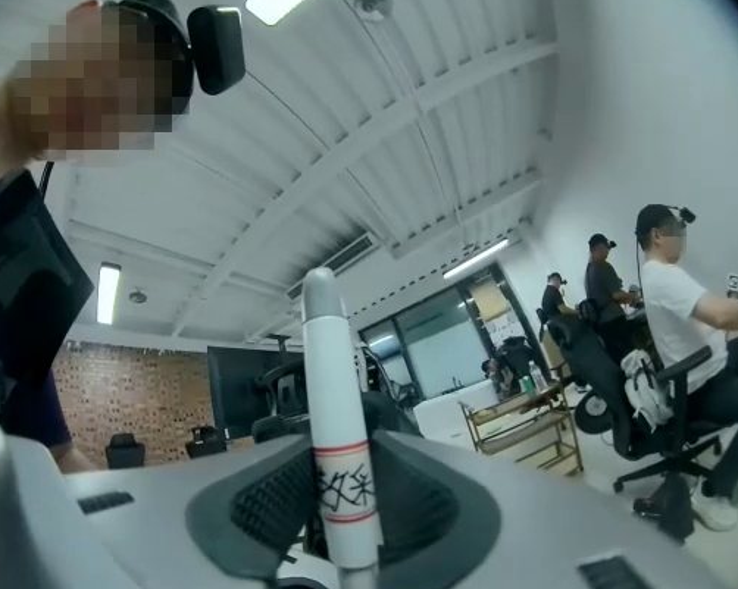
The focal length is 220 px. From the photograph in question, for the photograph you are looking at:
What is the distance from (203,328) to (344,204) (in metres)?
3.09

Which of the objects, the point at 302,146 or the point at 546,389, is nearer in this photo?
the point at 546,389

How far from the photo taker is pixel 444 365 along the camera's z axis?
4.26m

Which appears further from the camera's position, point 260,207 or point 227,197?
point 260,207

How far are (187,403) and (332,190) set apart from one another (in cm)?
359.4

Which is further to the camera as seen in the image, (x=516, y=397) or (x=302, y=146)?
(x=302, y=146)

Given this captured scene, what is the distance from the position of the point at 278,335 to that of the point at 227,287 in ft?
4.46

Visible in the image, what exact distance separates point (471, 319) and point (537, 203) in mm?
2364

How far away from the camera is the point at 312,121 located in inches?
56.60

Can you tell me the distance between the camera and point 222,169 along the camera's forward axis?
1.45 m

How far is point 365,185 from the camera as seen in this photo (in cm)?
215.7

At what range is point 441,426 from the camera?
3.27 meters

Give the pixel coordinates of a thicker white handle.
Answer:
[338, 416]

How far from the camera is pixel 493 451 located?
112.5 centimetres

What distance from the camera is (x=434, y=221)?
302.5 cm

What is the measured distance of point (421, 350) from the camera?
178.26 inches

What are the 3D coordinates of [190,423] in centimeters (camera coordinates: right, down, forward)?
(-263.6, 188.4, 234.1)

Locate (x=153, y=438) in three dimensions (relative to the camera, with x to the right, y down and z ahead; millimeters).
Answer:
(-2876, 1885, 1793)
